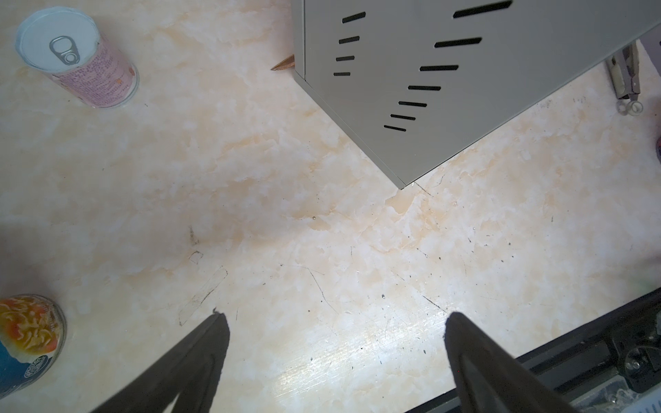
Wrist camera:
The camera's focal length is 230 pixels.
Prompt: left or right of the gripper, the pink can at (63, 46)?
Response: Left, that's it.

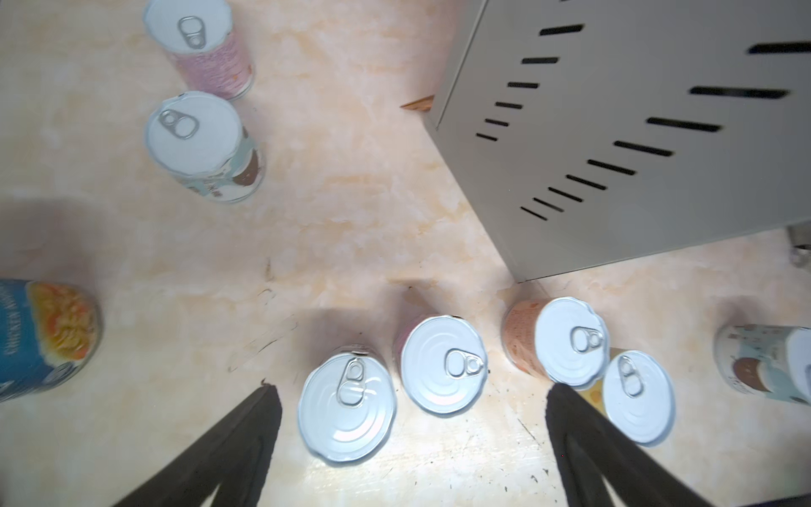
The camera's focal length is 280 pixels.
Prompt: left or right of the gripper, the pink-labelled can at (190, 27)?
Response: Left, that's it.

